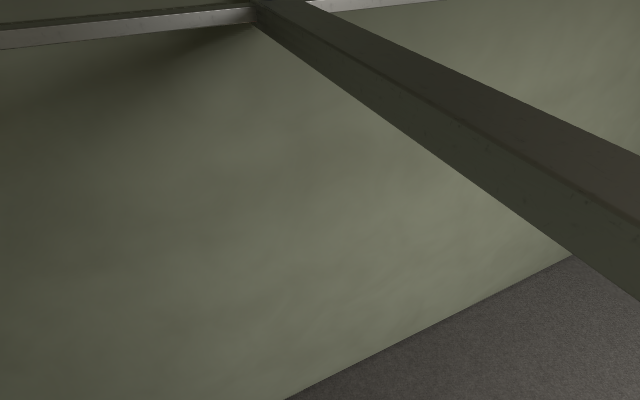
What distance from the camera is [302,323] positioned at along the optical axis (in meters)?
2.19

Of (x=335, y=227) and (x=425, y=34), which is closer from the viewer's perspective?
(x=425, y=34)

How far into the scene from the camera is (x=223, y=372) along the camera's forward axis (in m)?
2.10

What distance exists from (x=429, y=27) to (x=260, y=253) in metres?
1.14

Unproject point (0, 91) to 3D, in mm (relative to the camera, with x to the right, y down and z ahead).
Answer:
(-793, -269, 957)

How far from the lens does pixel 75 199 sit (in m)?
1.19

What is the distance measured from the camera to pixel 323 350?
248.3cm

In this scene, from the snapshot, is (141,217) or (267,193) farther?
(267,193)

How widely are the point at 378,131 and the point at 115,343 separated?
1.42m

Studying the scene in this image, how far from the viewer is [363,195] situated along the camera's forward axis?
181.0 centimetres

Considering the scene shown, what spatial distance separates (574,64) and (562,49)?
0.18 metres

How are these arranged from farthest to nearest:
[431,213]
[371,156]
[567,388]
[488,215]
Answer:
[567,388] → [488,215] → [431,213] → [371,156]

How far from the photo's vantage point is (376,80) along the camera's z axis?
24.14 inches

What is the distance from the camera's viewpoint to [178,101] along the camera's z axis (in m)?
1.17

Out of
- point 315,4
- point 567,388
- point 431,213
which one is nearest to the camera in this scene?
point 315,4

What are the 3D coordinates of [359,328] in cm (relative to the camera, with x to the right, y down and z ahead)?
(26.1, 84.8, 254.2)

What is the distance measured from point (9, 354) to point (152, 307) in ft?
1.61

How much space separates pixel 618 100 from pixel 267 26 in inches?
98.11

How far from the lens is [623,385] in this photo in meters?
2.72

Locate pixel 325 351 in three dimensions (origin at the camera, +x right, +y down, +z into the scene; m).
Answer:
(0.036, 0.984, 2.504)

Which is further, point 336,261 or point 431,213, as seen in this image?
point 431,213

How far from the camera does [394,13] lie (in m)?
1.34

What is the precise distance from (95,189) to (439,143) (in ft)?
3.62
